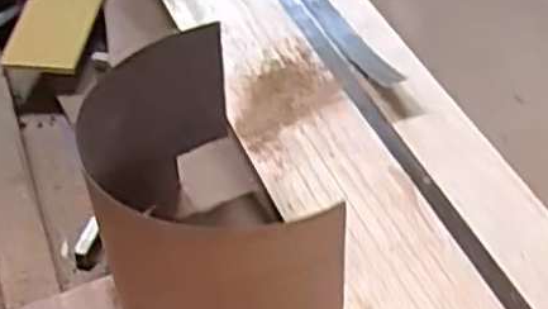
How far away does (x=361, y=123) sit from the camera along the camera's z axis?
1.031 metres

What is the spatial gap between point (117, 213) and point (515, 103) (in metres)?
0.626

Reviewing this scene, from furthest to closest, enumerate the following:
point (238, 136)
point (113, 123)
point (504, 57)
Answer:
point (504, 57) > point (238, 136) > point (113, 123)

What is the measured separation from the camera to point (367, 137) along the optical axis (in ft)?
3.337

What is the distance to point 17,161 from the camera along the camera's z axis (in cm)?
108.2

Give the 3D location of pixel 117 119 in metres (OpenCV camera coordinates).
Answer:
(-0.166, -0.037, 0.843)

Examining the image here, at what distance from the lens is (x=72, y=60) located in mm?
1233

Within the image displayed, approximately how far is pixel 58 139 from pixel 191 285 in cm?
53.0

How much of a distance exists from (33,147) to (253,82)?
0.360 metres

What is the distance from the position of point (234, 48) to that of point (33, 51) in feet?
1.144

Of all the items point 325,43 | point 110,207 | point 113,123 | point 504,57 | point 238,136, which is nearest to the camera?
point 110,207

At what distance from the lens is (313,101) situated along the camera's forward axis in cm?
105.1

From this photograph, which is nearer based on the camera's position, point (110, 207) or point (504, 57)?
point (110, 207)

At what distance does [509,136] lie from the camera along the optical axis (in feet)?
3.559

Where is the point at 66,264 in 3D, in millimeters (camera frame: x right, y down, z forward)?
(-269, 142, 1023)

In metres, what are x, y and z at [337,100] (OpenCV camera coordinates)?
(0.081, -0.069, 1.048)

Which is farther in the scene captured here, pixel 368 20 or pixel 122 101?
pixel 368 20

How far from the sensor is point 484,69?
3.984 ft

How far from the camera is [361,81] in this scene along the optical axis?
1047 mm

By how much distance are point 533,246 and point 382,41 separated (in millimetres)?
394

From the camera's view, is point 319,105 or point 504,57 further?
point 504,57

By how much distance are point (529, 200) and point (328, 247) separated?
12.65 inches

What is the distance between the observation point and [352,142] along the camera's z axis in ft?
3.352
